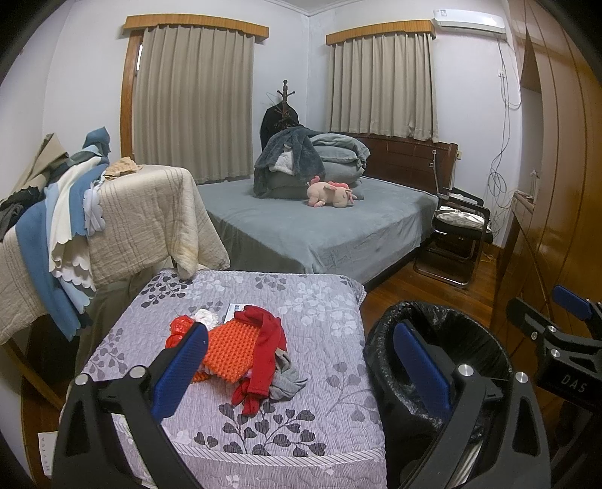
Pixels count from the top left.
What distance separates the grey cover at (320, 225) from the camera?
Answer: 1076 mm.
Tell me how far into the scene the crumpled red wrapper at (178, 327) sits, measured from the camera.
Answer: 355 mm.
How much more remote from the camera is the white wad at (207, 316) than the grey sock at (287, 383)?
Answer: 127 mm.
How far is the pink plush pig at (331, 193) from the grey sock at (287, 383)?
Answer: 1242 mm.
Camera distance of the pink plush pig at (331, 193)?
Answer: 1387 mm.
